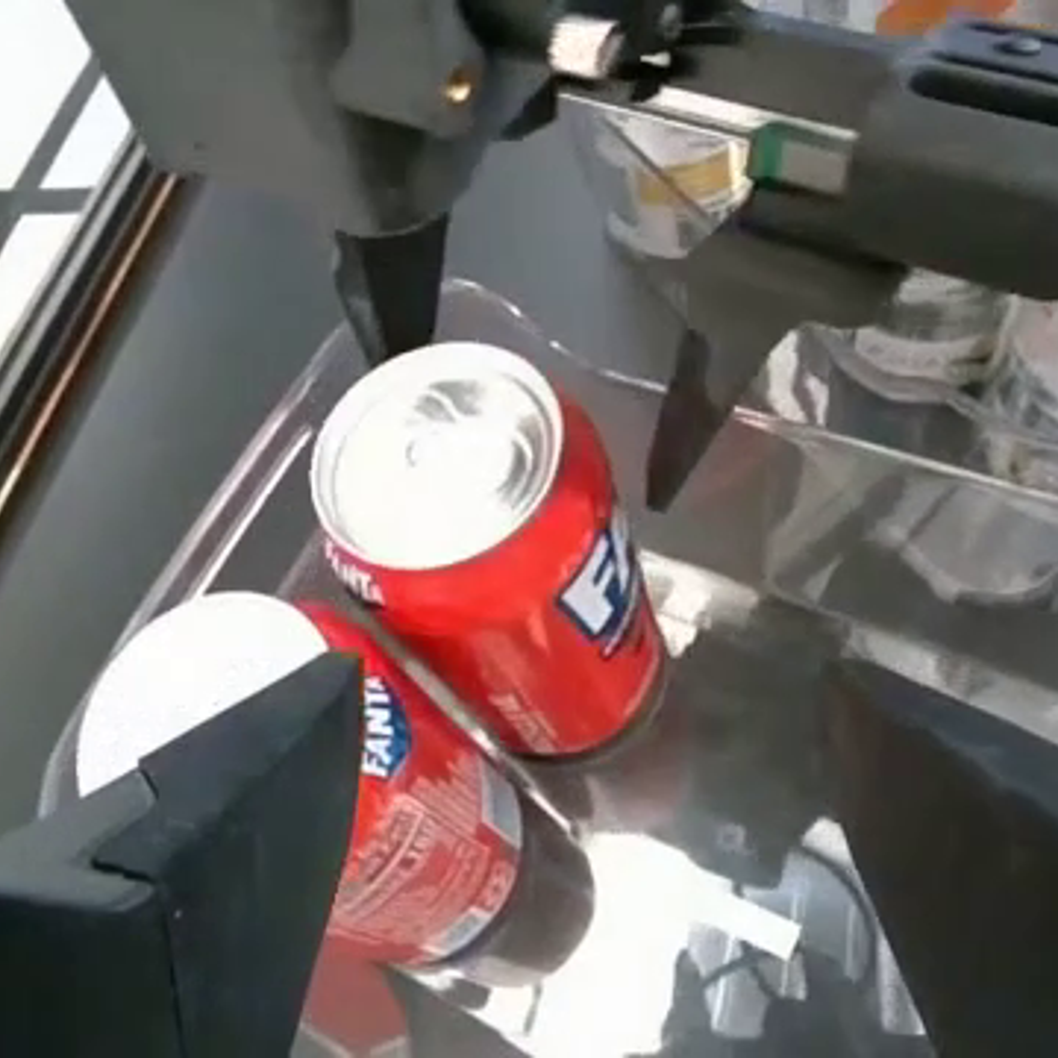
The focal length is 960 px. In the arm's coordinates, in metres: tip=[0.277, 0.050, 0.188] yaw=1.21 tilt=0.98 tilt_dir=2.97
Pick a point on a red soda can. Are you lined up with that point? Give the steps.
Red soda can: pixel (477, 527)
Spot straight below the gripper: (729, 974)
Error right in the picture ≈ -0.028 m
Error up in the picture ≈ 0.058 m
Picture right, in the arm's axes = (cos(yaw), sin(yaw)) = (cos(1.21), sin(1.21)) = (0.353, 0.936)
Picture up, in the arm's axes = (-sin(yaw), cos(yaw)) = (-0.936, 0.353)
Move = error right × picture right + error up × picture up = -0.028 × (0.353, 0.936) + 0.058 × (-0.936, 0.353) = (-0.064, -0.006) m
New position = tip + move = (0.277, 0.050) + (-0.064, -0.006) = (0.213, 0.044) m
Length of the move = √((-0.064)² + (-0.006)²) = 0.064 m
Lined up (within 0.02 m)? 0.064 ≥ 0.02, so no
